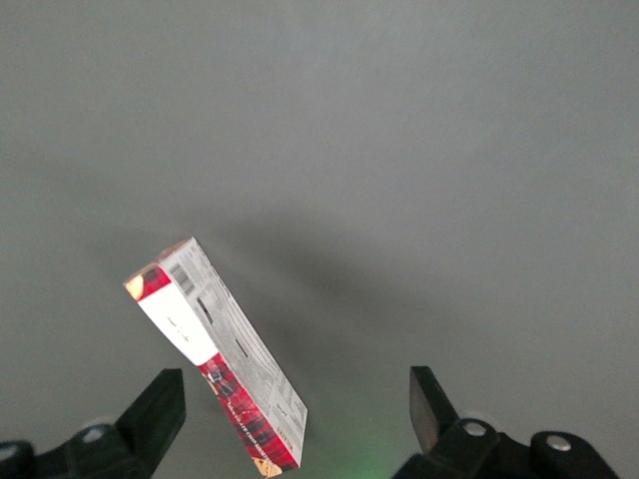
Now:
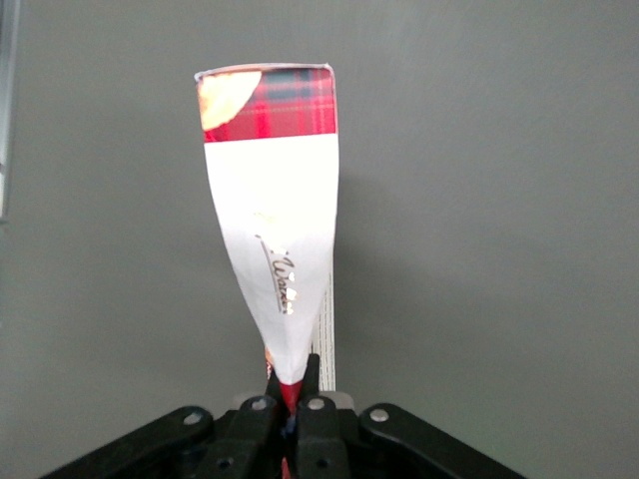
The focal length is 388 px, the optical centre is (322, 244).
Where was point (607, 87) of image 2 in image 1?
[466, 146]
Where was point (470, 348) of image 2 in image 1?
[355, 339]
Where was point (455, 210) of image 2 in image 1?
[348, 228]
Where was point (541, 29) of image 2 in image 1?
[420, 95]
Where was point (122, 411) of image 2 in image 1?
[62, 370]
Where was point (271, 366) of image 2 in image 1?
moved
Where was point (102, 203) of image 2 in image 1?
[54, 191]
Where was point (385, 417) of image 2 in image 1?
on the gripper
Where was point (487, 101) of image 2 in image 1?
[377, 145]
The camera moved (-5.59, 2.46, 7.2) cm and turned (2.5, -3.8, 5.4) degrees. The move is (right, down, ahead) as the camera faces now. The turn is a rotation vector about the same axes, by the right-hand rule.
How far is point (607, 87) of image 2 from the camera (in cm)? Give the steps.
Match in image 1: (466, 146)
Lens distortion: small
Corrected for the turn = (466, 146) rotated by (-2.5, 3.8, -5.4) degrees = (485, 147)
Disparity in x = 485 - 607 = -122 px
Pixels from centre = 485 - 322 = 163 px
Depth = (focal length × move right - pixels from centre × move ahead) / disparity = (388 × (-5.59) - 163 × 7.2) / (-122) = (-2168.92 - 1173.6) / (-122) = -3342.52 / (-122) = 27.4 cm
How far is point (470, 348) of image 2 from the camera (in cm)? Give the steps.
Match in image 1: (355, 339)
Lens distortion: small
Corrected for the turn = (355, 339) rotated by (-2.5, 3.8, -5.4) degrees = (391, 353)
Disparity in x = 391 - 470 = -79 px
Pixels from centre = 391 - 322 = 69 px
Depth = (focal length × move right - pixels from centre × move ahead) / disparity = (388 × (-5.59) - 69 × 7.2) / (-79) = (-2168.92 - 496.8) / (-79) = -2665.72 / (-79) = 33.7 cm
